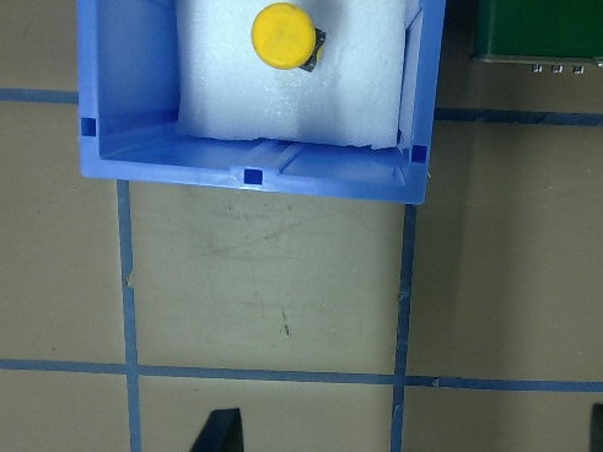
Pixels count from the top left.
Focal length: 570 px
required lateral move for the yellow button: Left
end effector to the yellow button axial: 7.7 in
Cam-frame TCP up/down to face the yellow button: Up
